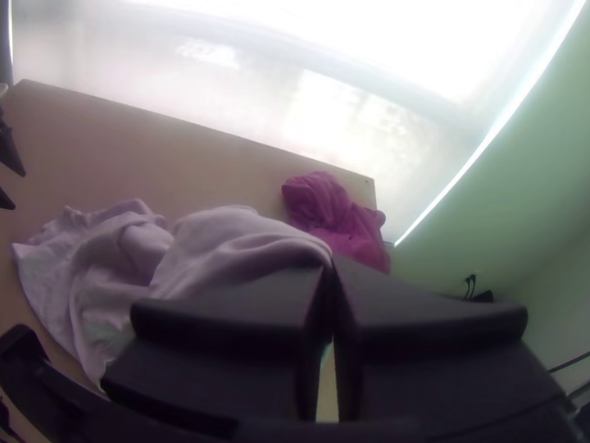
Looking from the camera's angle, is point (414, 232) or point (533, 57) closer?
point (533, 57)

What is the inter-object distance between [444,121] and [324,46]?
38.2 cm

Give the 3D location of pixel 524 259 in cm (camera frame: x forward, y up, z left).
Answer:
(106.0, -23.4, -112.8)

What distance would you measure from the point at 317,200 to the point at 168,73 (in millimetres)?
594

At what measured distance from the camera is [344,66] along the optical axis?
60.2cm

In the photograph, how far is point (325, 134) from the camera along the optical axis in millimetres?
766

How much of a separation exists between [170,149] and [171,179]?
84 millimetres

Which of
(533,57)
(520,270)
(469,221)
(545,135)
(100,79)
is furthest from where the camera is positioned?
(520,270)

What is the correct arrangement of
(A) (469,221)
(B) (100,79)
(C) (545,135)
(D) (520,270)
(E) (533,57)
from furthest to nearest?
(D) (520,270), (A) (469,221), (B) (100,79), (C) (545,135), (E) (533,57)

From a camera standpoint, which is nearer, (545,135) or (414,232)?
(545,135)

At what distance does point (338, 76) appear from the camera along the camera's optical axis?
62.7cm

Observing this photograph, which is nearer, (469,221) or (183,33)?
(183,33)

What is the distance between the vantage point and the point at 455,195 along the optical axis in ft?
2.708

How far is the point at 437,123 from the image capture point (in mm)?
664

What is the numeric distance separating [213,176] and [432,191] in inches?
27.47

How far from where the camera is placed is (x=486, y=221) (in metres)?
0.894

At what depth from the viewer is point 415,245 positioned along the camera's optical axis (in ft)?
3.527

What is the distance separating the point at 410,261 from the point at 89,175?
119.9 cm

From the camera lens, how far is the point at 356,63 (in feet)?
1.928

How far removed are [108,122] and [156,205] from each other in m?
0.286

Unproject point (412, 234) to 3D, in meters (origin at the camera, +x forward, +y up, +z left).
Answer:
(1.022, -0.056, -0.450)

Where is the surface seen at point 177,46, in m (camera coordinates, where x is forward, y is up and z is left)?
(0.613, 0.460, 0.341)

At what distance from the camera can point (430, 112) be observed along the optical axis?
25.34 inches
